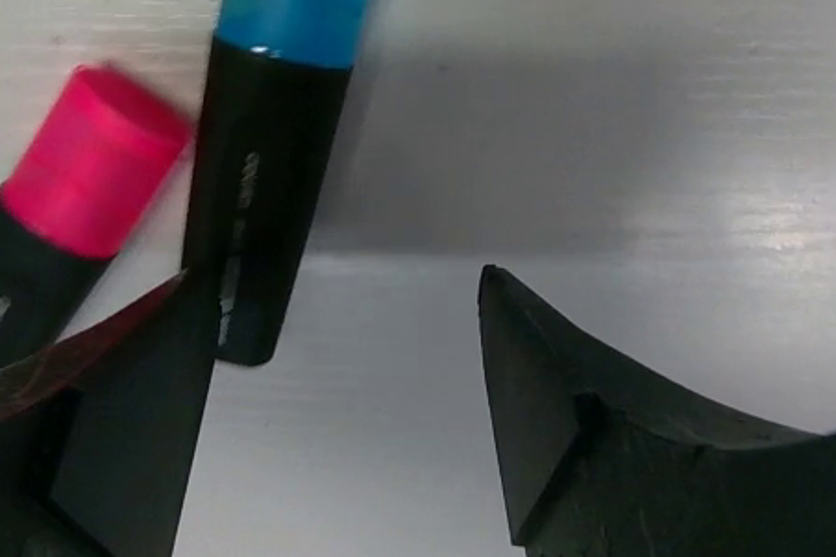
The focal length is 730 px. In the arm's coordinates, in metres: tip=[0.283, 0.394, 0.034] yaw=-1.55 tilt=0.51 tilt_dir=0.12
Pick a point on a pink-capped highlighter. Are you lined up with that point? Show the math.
Pink-capped highlighter: at (45, 226)
Where the gripper would land: (353, 253)
Error right in the image ≈ -0.060 m
Error up in the image ≈ 0.013 m
Image right, in the arm's axes = (cos(yaw), sin(yaw)) = (cos(-1.55), sin(-1.55)) = (0.021, -1.000)
Image up, in the arm's axes = (-sin(yaw), cos(yaw)) = (1.000, 0.021)
Move = error right × image right + error up × image up = -0.060 × (0.021, -1.000) + 0.013 × (1.000, 0.021) = (0.012, 0.060) m
Goal = tip + move = (0.283, 0.394) + (0.012, 0.060) = (0.295, 0.454) m
Distance to move = √(0.012² + 0.060²) = 0.061 m
Lined up (within 0.02 m)? 0.061 ≥ 0.02, so no
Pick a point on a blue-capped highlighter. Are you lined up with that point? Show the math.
Blue-capped highlighter: at (276, 106)
Where the gripper would land: (353, 253)
Error right in the image ≈ -0.012 m
Error up in the image ≈ 0.038 m
Image right, in the arm's axes = (cos(yaw), sin(yaw)) = (cos(-1.55), sin(-1.55)) = (0.021, -1.000)
Image up, in the arm's axes = (-sin(yaw), cos(yaw)) = (1.000, 0.021)
Move = error right × image right + error up × image up = -0.012 × (0.021, -1.000) + 0.038 × (1.000, 0.021) = (0.038, 0.013) m
Goal = tip + move = (0.283, 0.394) + (0.038, 0.013) = (0.321, 0.407) m
Distance to move = √(0.038² + 0.013²) = 0.040 m
Lined up (within 0.02 m)? 0.040 ≥ 0.02, so no
